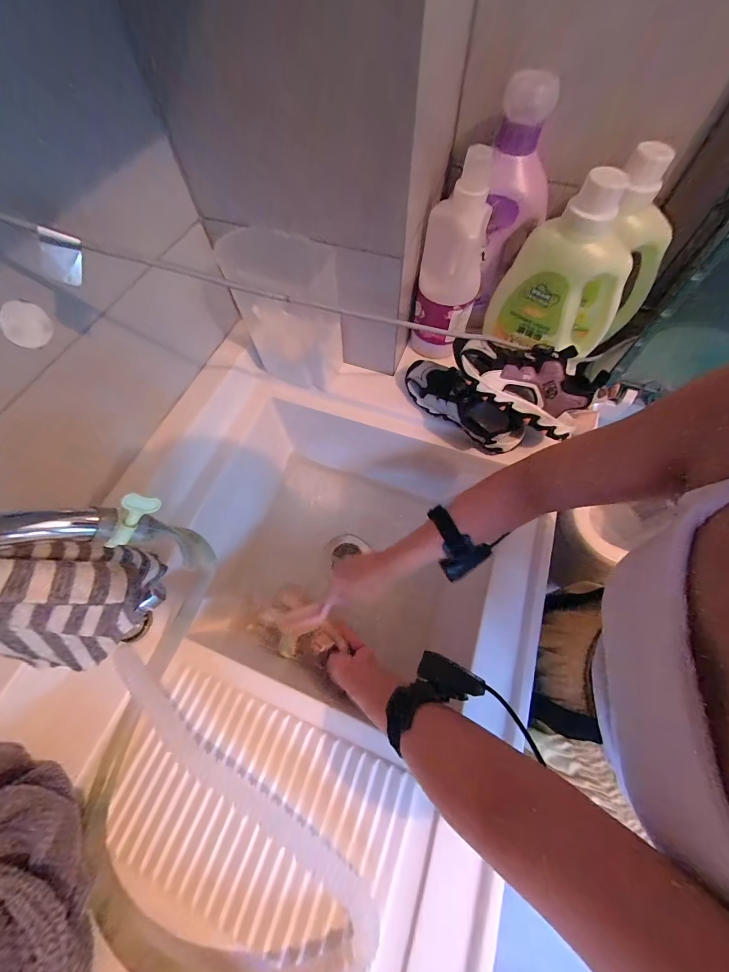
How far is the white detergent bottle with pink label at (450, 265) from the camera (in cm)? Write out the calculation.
Endpoints: (474, 144), (440, 358)
Actual size ≈ 33.9 cm
Size in the image = sqrt((474 - 440)^2 + (358 - 144)^2) = 217 px
Focal length ≈ 330 px
Depth = focal length * actual size / size in the image = 330 * 33.9 / 217 = 51.6 cm
